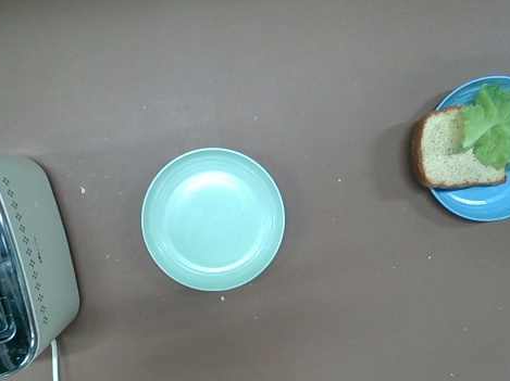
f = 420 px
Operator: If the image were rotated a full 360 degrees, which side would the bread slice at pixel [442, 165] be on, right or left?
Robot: right
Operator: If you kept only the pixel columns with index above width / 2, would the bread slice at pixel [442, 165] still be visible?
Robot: yes
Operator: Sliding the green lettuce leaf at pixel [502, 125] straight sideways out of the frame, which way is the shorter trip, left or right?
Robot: right
